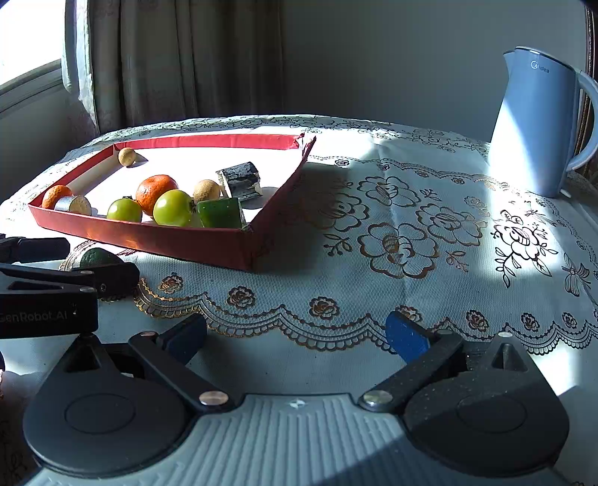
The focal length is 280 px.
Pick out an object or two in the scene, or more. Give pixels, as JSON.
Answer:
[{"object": "lace-patterned cloth", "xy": [392, 243]}, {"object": "pale blue kettle", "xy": [538, 123]}]

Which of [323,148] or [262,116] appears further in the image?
[262,116]

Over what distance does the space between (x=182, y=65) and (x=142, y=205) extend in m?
0.772

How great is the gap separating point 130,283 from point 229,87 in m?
1.039

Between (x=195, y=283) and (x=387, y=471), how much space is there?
172 mm

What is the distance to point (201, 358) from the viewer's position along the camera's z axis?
0.140 m

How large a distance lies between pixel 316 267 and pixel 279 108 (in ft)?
3.994

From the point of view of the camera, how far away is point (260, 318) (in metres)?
0.163

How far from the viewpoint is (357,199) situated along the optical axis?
0.877 ft

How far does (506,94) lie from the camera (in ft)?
1.020

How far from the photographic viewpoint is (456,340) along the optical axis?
79 millimetres

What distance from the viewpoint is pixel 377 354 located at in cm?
14.1

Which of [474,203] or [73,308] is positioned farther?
[474,203]

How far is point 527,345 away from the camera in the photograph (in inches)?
5.19

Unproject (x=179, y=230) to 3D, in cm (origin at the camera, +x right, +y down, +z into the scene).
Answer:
(-7.9, -1.2, 17.7)

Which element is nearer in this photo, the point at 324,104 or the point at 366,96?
the point at 366,96

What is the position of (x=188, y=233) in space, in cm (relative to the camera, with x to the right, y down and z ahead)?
(-7.1, -1.0, 17.6)

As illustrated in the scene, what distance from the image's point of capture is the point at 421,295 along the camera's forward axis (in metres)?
0.172
